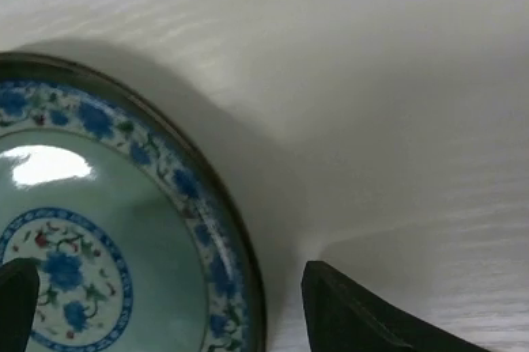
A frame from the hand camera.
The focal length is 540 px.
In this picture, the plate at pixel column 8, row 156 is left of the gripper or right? left
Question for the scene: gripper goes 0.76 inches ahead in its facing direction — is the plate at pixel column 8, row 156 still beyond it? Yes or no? yes
